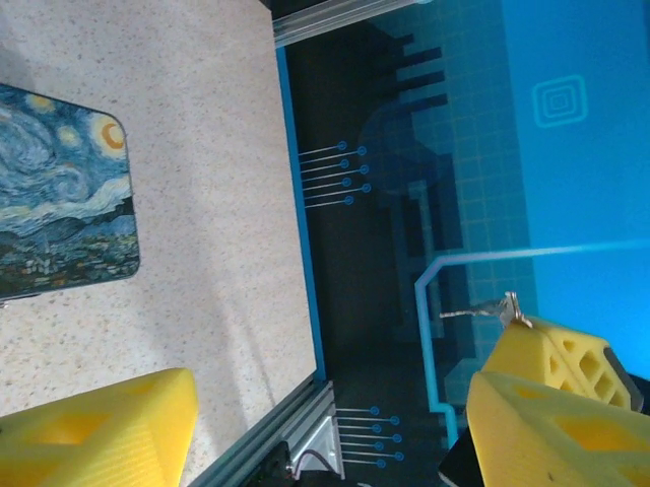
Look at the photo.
- range to the surface at (404, 317): 76.4 centimeters
- farther from lens, the surface at (602, 334) or the surface at (106, 44): the surface at (602, 334)
- the surface at (380, 398) distance from viewpoint: 79.0 centimeters
- measured depth of the surface at (203, 359): 48.0 centimeters
- depth at the surface at (512, 274): 69.1 centimeters
- depth reading for the surface at (369, 322): 79.2 centimeters
